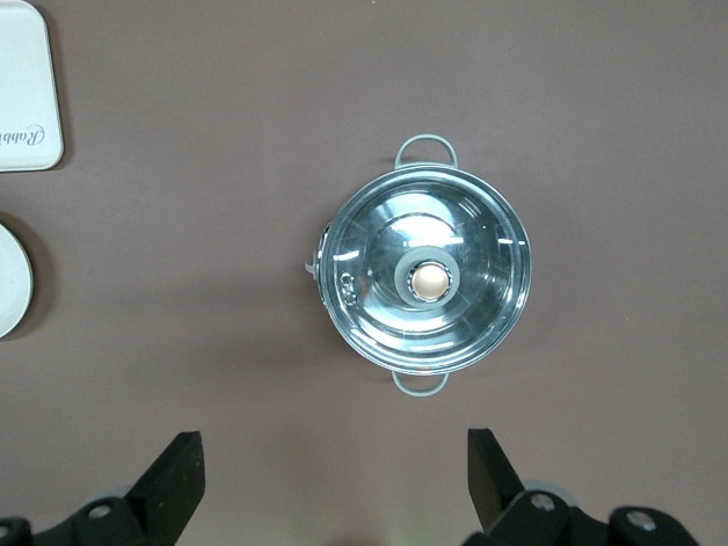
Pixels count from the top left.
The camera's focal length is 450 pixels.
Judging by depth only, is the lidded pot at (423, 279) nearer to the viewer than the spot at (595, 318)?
Yes
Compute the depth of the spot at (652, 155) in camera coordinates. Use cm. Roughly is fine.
Approximately 61 cm
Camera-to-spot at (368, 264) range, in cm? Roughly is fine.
Approximately 60 cm
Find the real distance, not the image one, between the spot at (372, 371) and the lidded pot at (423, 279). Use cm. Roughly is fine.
Approximately 25 cm
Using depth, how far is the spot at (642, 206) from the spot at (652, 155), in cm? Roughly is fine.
Approximately 7 cm
